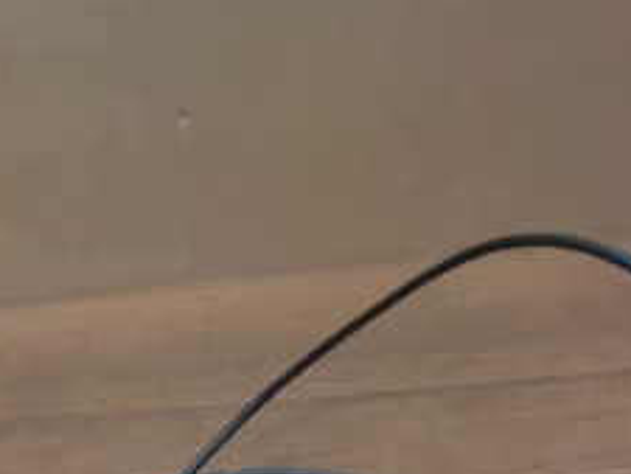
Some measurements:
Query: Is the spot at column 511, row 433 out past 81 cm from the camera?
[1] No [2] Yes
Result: [1]
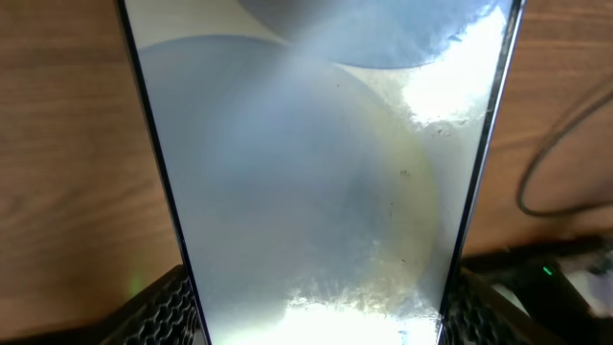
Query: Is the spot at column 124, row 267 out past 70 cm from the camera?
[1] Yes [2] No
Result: [2]
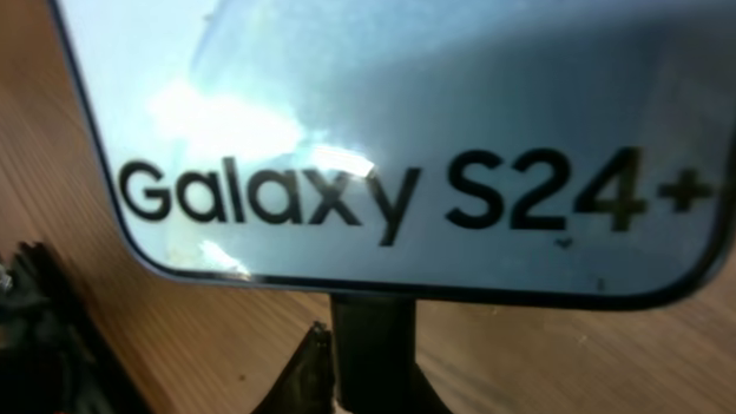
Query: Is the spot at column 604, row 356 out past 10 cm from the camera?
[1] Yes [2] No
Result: [1]
